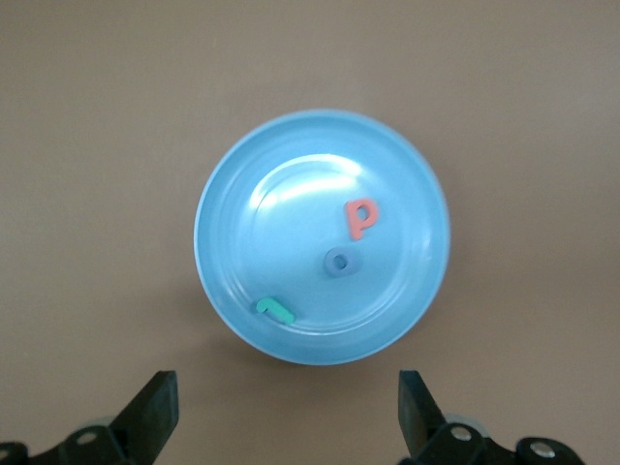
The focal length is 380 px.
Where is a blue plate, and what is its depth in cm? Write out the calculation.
Location: (233, 281)
Endpoints: (194, 237), (449, 237)
Apparent size = 449 − 194 = 255 px
Actual size ≈ 19.8 cm
Depth = focal length × actual size ÷ apparent size = 380 × 19.8 ÷ 255 = 29.5 cm
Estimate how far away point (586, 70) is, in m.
0.324
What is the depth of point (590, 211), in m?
0.332
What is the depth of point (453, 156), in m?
0.320
